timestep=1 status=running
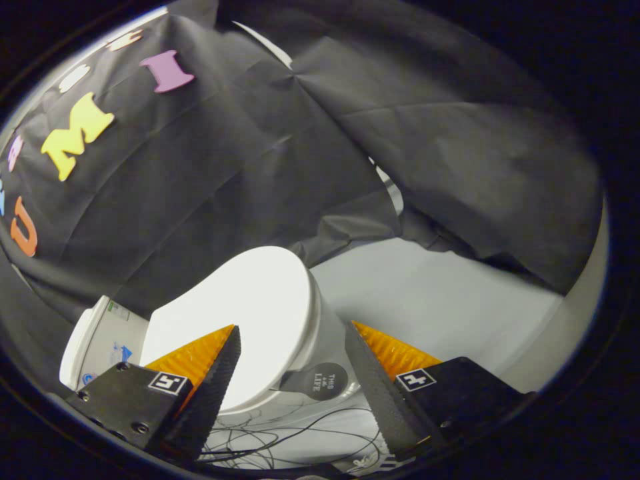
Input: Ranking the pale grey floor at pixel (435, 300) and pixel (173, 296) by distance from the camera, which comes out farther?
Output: Pixel (173, 296)
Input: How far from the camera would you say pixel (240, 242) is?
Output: Around 98.3 centimeters
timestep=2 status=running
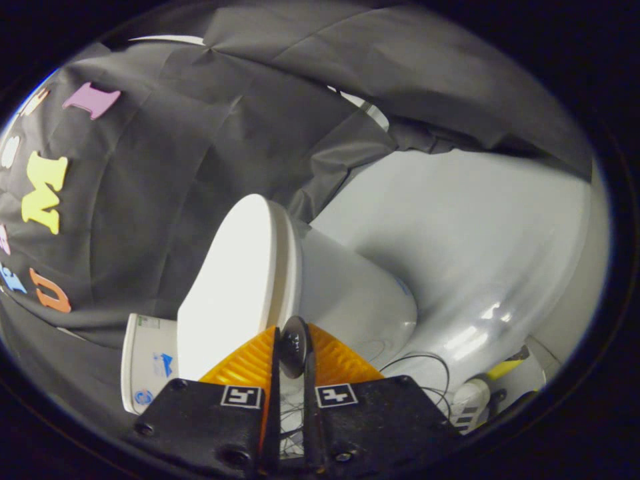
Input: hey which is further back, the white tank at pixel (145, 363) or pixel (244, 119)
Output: Pixel (244, 119)
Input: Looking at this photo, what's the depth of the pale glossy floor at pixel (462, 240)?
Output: Around 41.4 centimeters
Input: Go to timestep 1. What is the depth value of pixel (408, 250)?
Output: Around 78.2 centimeters
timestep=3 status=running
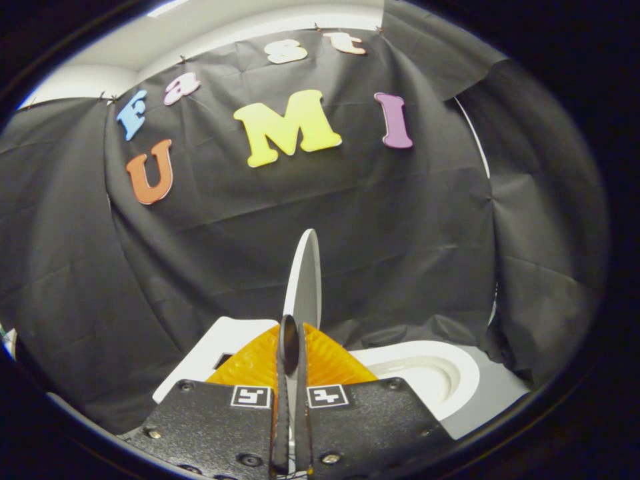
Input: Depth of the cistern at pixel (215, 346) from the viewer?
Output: Around 37.9 centimeters
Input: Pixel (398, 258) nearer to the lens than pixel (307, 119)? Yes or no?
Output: No
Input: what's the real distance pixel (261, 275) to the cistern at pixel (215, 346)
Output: Around 62.5 centimeters
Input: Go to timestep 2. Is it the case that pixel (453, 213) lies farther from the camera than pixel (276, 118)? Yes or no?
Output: No
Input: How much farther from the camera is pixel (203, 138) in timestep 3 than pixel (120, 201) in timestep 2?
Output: 19.0 centimeters
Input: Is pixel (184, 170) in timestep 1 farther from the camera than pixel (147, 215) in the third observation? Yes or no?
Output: No
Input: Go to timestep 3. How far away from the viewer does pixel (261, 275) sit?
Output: Around 99.7 centimeters
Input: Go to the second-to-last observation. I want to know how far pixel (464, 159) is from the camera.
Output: Around 46.4 centimeters
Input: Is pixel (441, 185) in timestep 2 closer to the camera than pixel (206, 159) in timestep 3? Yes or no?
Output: Yes
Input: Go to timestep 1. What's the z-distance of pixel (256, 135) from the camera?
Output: Around 75.3 centimeters
